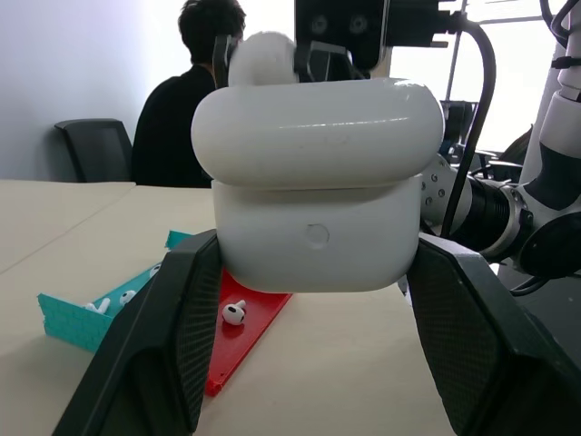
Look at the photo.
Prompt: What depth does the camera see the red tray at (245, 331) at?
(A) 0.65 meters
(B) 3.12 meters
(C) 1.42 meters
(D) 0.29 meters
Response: D

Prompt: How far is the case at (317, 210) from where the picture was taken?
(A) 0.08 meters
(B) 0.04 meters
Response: A

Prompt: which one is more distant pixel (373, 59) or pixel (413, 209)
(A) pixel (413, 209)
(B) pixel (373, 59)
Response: B

